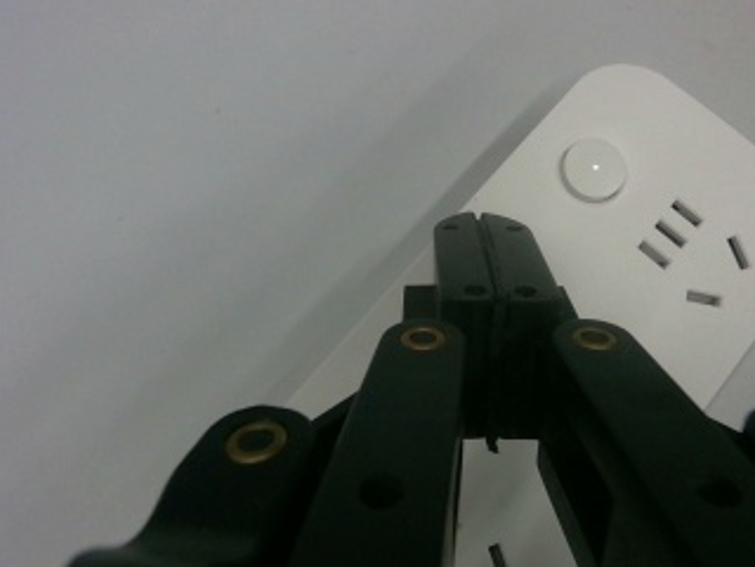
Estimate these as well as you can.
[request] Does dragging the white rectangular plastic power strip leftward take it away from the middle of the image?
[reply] no
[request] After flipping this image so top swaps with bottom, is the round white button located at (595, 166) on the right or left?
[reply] right
